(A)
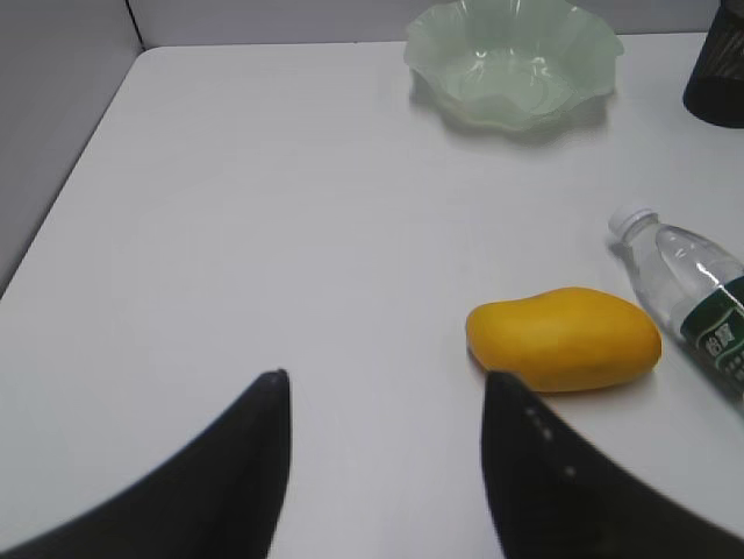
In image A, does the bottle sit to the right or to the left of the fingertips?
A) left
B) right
B

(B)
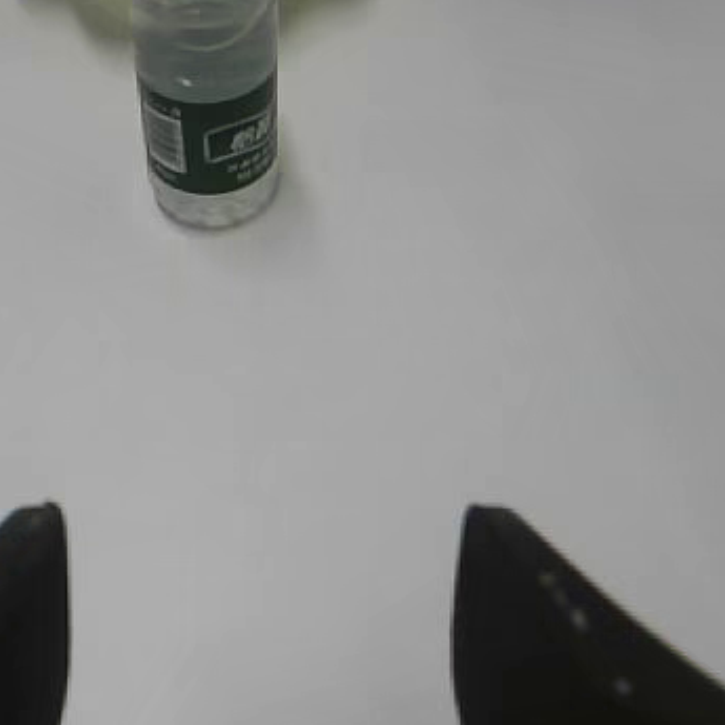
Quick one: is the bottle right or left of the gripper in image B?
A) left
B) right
A

